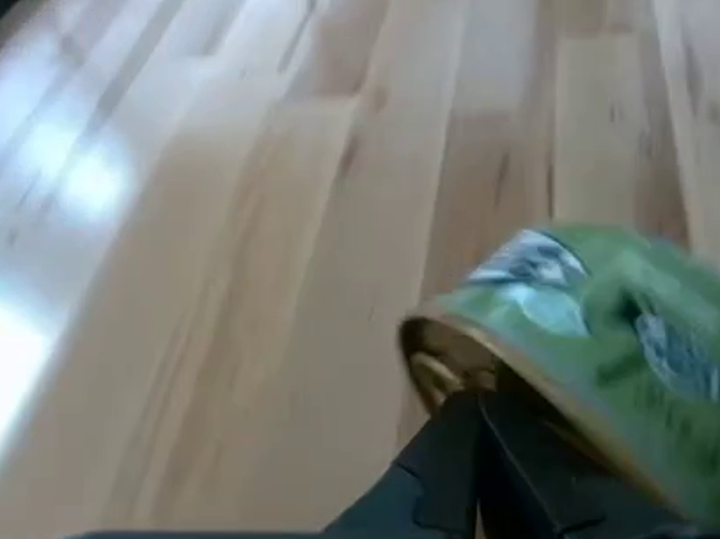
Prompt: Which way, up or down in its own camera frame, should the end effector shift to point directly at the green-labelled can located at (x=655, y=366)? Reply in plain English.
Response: Head up to aim at the green-labelled can located at (x=655, y=366).

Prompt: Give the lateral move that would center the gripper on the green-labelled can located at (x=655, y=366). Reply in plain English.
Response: About 2.0 cm right, I think.

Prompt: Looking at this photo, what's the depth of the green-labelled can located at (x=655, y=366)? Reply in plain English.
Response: Its depth is about 7.6 cm.

